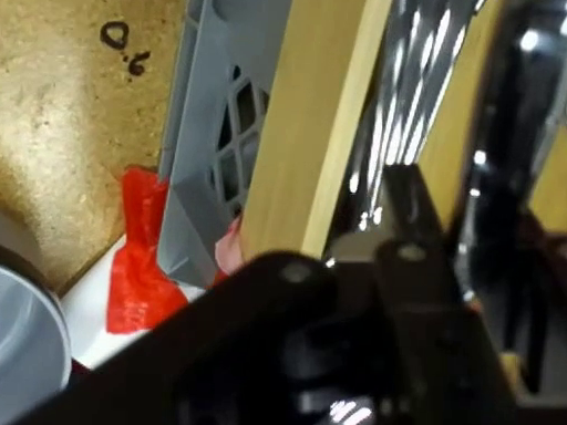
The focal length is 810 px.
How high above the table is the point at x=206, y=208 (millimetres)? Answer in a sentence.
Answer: It's 32 mm up.
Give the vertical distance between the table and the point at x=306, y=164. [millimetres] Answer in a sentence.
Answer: Its height is 151 mm.
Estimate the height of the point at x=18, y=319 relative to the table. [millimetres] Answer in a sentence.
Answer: Its height is 18 mm.
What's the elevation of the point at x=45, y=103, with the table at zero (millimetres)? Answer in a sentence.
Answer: It's 0 mm up.
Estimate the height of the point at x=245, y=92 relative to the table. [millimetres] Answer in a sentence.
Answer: It's 35 mm up.
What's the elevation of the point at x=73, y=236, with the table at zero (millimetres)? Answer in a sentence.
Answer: It's 0 mm up.
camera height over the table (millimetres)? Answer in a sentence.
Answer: The camera is at 335 mm.
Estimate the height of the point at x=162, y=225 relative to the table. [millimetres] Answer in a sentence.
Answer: It's 15 mm up.
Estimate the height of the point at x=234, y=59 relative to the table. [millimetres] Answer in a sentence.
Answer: Its height is 29 mm.
